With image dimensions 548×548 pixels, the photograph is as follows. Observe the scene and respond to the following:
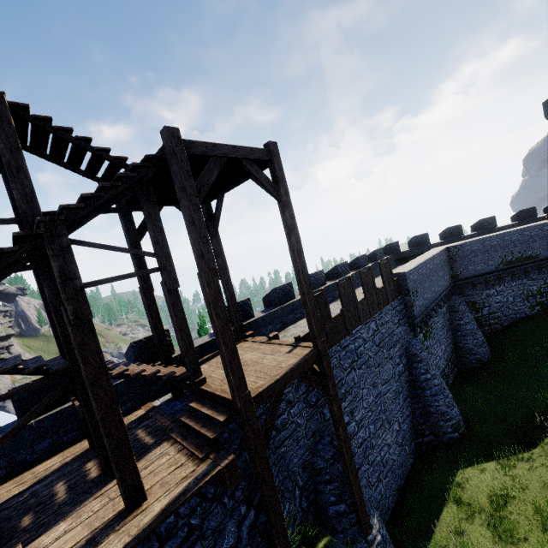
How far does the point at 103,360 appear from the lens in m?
4.70

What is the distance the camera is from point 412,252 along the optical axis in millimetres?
24141

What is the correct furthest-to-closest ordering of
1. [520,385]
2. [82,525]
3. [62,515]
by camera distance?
1. [520,385]
2. [62,515]
3. [82,525]

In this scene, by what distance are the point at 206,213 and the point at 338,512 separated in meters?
10.9

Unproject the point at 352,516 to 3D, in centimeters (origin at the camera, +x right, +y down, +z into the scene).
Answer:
(244, 756, 853)

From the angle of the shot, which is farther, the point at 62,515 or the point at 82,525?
the point at 62,515

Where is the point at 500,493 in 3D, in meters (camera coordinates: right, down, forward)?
(8.19, 7.95, 9.91)

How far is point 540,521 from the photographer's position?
9.07 metres

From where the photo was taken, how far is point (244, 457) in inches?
265

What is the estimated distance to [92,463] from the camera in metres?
6.41

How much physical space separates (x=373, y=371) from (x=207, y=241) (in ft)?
32.7

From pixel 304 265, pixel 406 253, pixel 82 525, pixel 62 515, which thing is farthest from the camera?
pixel 406 253

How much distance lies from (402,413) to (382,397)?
2202mm

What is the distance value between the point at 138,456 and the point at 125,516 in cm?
166

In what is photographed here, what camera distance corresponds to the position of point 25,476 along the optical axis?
6.58 meters

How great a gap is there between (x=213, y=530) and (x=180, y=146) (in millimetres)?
7713

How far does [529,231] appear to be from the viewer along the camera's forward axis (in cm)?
1998

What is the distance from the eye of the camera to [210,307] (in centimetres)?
577

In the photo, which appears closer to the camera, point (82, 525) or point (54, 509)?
point (82, 525)

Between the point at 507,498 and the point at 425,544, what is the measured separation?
365 cm

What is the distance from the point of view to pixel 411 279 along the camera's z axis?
15.1 metres

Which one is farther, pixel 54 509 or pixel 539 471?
pixel 539 471

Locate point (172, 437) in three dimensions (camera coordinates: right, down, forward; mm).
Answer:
(-2433, 3932, 6570)
